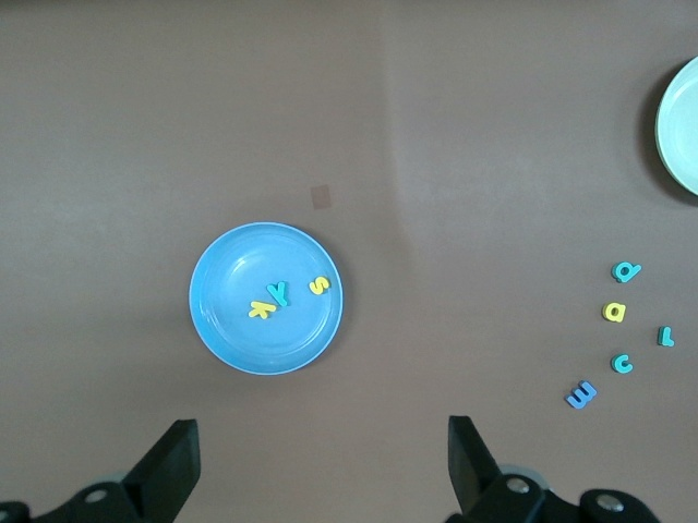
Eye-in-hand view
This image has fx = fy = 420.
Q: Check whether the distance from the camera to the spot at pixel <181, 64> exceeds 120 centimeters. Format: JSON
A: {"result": false}
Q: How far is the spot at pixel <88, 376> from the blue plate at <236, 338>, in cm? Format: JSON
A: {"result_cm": 21.6}
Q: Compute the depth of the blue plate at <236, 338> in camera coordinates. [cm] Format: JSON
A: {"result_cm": 56.5}
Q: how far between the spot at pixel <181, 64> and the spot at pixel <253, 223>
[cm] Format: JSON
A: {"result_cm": 23.2}
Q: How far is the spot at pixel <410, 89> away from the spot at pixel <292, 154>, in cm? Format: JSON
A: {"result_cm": 17.4}
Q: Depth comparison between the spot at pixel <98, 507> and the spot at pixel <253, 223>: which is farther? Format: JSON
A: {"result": "spot at pixel <253, 223>"}
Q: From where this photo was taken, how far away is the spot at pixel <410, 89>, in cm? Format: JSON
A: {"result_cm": 54.7}
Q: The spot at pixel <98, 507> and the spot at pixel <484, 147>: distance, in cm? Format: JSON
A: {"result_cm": 55.1}
